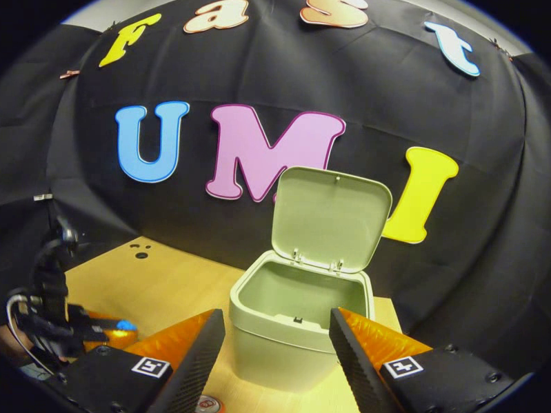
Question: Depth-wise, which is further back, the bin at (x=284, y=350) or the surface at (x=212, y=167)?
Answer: The surface at (x=212, y=167)

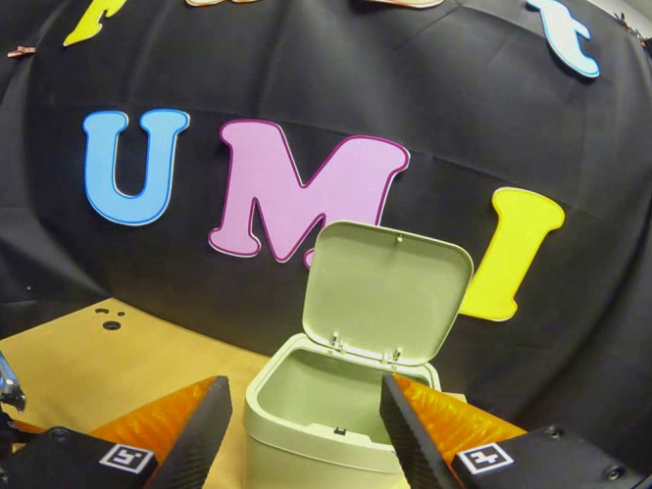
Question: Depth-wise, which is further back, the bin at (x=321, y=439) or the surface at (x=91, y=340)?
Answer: The surface at (x=91, y=340)

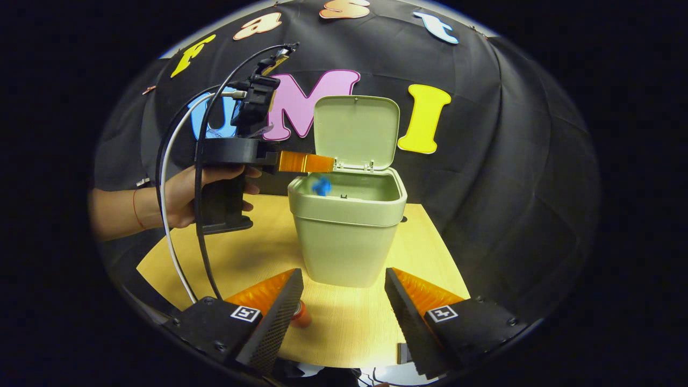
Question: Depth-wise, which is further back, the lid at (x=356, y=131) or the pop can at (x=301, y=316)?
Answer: The lid

